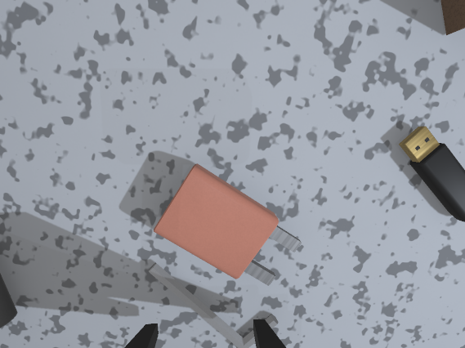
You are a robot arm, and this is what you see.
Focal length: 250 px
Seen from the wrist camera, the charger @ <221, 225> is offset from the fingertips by 9 mm to the right.
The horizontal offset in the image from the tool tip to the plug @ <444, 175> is 114 mm to the right.
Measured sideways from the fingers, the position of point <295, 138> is 45 mm to the right.
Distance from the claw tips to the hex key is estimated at 7 mm.
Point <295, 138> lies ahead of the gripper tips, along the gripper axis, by 7 mm.
